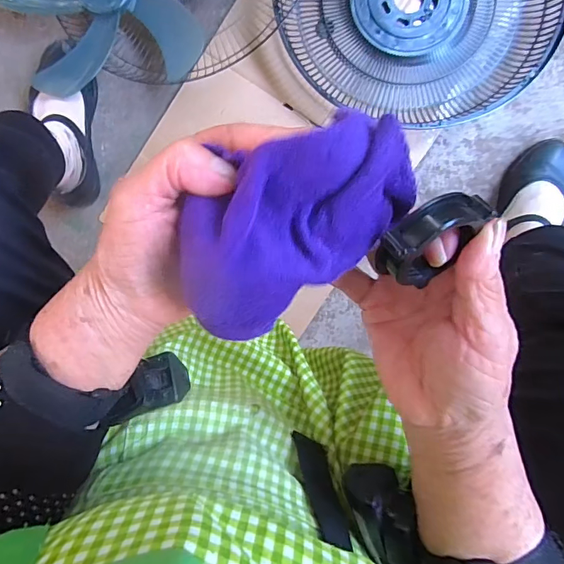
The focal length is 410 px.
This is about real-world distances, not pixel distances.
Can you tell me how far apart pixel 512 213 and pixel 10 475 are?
644 mm

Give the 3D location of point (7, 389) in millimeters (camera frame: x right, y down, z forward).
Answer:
(-145, 55, 212)

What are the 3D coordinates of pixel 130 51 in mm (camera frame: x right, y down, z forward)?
(-228, -347, 561)

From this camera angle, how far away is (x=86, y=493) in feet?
0.909

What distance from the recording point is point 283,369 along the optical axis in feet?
1.409

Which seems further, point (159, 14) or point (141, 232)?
point (159, 14)

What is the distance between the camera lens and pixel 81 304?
205mm

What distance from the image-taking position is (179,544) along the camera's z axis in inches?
7.14

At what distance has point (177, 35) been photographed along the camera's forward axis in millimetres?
543

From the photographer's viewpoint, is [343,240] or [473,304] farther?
[473,304]

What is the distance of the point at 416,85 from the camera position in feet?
2.027

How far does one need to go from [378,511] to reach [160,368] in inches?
6.45

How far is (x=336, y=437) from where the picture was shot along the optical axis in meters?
0.366

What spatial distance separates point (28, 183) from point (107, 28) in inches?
15.18

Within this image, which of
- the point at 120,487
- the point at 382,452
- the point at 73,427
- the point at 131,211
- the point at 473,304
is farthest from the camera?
the point at 382,452

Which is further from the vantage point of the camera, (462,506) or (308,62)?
(308,62)

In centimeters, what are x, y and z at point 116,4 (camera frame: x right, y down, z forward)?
(-23.7, -39.5, 52.2)

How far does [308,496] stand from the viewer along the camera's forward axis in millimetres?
313

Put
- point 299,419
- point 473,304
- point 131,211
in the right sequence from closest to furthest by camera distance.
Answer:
point 131,211 → point 473,304 → point 299,419

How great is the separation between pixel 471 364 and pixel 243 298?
0.114 metres

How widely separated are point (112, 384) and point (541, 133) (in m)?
0.709

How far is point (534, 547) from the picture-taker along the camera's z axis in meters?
0.255

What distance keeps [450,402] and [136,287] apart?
16.5 cm
